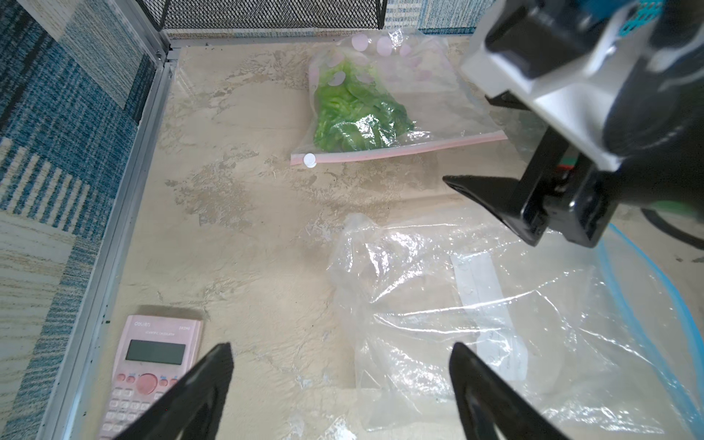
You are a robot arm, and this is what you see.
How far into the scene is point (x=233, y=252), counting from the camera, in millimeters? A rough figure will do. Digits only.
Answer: 316
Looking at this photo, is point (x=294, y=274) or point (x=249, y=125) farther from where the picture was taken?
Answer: point (x=249, y=125)
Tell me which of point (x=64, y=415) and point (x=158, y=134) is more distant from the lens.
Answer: point (x=158, y=134)
